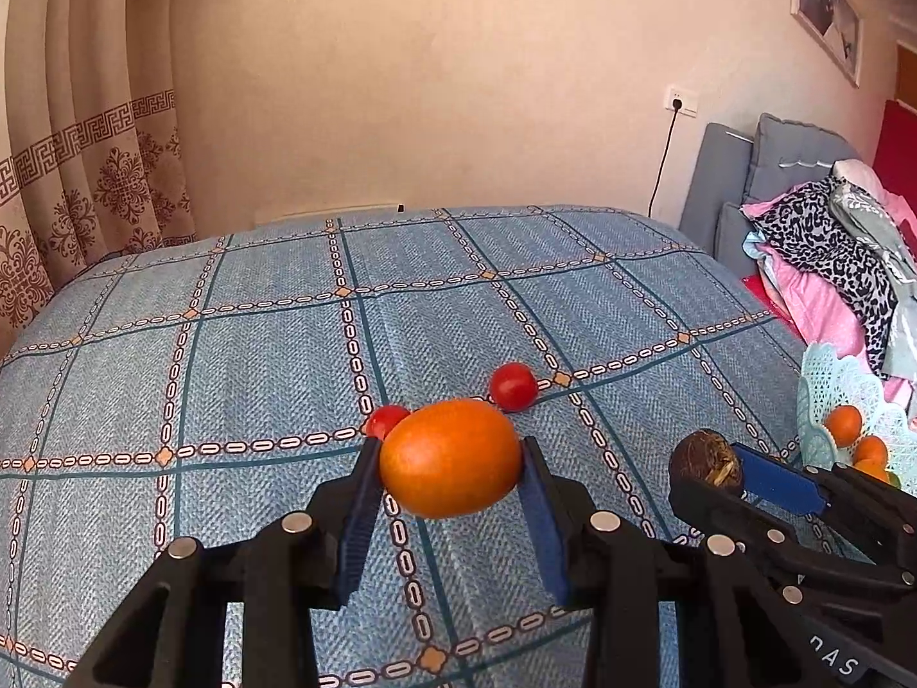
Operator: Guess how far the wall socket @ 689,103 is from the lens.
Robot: 39.8 inches
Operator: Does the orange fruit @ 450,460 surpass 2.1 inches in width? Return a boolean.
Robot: false
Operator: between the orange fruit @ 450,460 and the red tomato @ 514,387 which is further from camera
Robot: the red tomato
